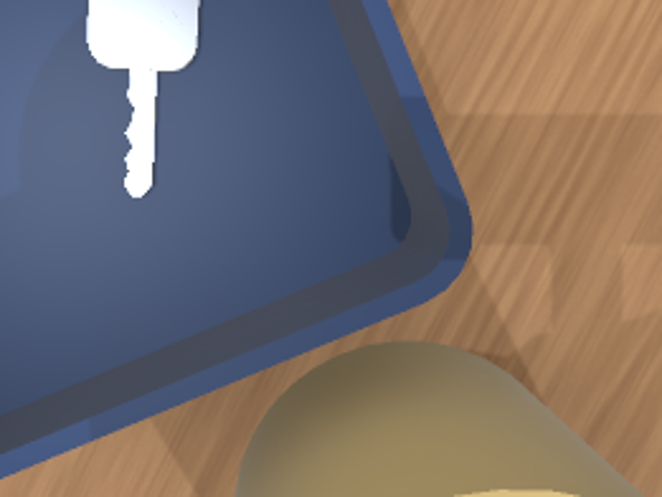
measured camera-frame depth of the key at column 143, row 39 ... 0.224 m.
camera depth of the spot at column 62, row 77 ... 0.226 m.
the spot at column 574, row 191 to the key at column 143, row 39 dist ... 0.110 m.
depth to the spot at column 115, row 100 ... 0.228 m.
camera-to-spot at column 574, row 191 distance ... 0.239 m.
